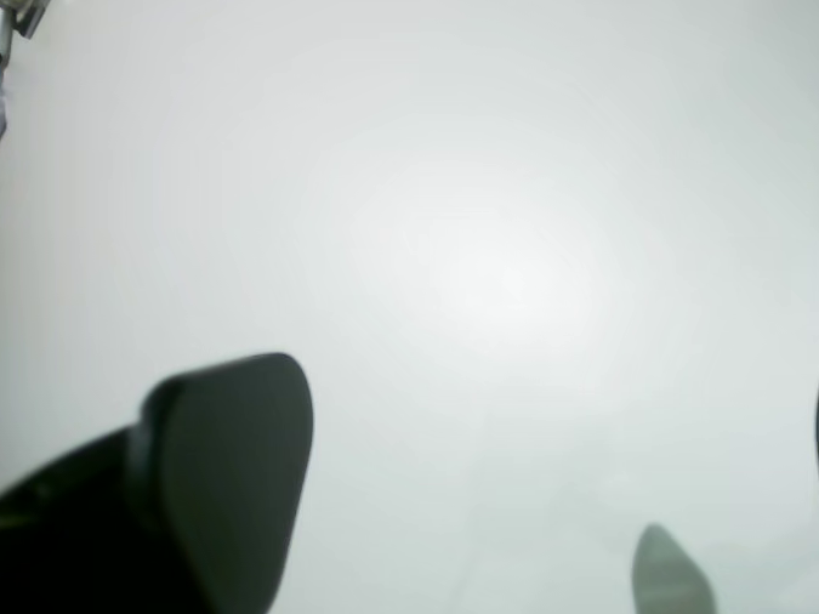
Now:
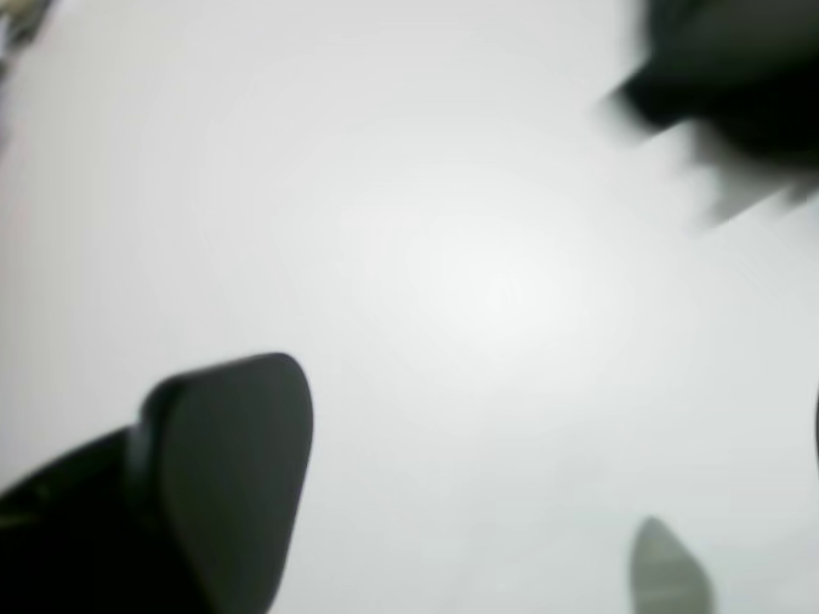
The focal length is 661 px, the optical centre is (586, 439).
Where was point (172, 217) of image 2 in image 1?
[179, 207]
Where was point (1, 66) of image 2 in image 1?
[0, 56]
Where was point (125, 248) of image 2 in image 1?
[130, 237]
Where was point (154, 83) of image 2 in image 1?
[162, 71]
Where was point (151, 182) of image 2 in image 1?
[157, 171]
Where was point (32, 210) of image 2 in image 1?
[34, 199]
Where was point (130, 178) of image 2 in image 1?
[136, 167]
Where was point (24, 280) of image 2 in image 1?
[26, 270]
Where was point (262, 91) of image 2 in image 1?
[273, 80]
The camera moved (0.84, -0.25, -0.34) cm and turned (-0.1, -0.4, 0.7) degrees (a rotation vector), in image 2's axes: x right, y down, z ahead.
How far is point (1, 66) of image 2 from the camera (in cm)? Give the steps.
Match in image 1: (0, 56)
Lens distortion: too large to triangulate
Estimated depth ≈ 66.4 cm
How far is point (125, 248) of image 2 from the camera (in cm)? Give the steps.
Match in image 1: (130, 237)
Lens distortion: small
With the camera's turn undone = (130, 237) rotated by (0.1, 0.4, -0.7) degrees = (134, 242)
Parallax in x = 134 − 125 = 9 px, too small to triangulate
Estimated depth ≈ 46.9 cm
